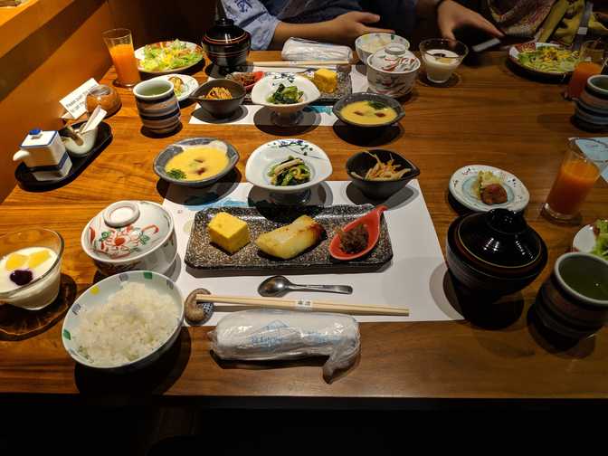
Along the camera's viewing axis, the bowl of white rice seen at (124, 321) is 19.3 inches out.
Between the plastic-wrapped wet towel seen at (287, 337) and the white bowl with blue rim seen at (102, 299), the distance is 7.6 inches.
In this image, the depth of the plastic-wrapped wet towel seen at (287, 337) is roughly 19.5 inches.
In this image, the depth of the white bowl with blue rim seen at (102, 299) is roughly 20.4 inches.
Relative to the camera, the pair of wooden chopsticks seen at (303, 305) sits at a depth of 20.8 inches.
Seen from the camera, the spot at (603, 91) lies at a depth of 30.8 inches.
